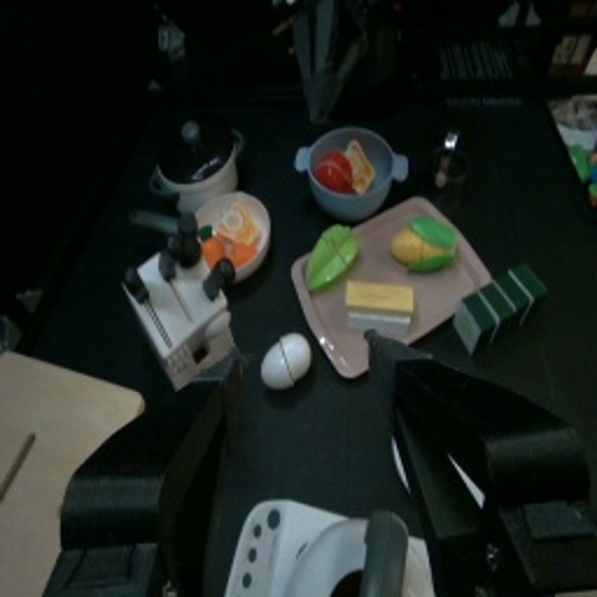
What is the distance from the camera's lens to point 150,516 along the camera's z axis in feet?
0.225

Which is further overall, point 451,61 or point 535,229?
point 451,61

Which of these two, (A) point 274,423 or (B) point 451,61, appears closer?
(A) point 274,423

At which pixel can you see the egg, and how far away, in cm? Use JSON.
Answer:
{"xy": [285, 362], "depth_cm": 38.1}

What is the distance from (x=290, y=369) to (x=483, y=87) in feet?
1.940

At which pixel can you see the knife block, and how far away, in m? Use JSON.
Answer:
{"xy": [176, 315], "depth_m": 0.323}

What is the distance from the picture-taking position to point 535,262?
48.1 centimetres

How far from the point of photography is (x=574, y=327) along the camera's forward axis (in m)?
0.427

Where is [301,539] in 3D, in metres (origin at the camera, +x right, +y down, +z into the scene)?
(0.002, 0.146, 0.296)

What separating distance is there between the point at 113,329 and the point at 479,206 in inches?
20.84

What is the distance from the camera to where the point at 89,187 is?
594 millimetres

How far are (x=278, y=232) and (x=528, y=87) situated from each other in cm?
53.7

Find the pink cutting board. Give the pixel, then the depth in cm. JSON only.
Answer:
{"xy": [434, 295], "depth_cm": 46.3}

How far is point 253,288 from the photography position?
1.595 ft

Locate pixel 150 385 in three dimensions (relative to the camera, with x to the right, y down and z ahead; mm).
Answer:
(-173, 74, 423)

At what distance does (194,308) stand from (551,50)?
38.48 inches

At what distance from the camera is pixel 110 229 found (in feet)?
1.859

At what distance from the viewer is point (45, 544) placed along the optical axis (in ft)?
0.798

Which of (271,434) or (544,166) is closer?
(271,434)

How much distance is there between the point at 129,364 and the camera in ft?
1.447
